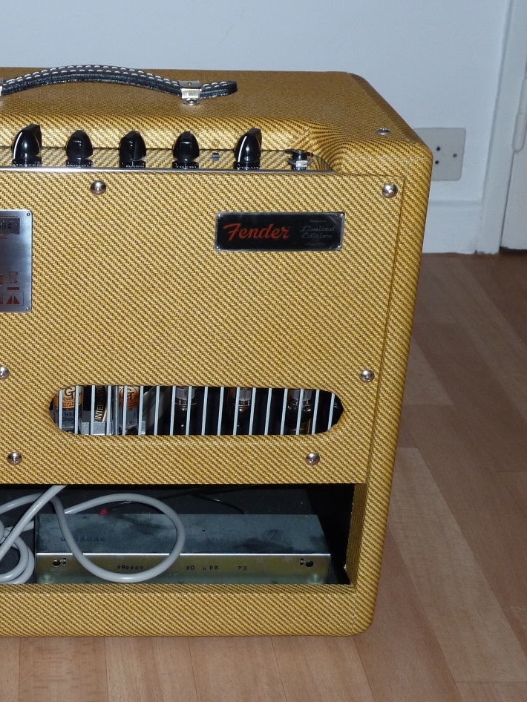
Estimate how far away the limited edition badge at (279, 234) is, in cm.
89.8
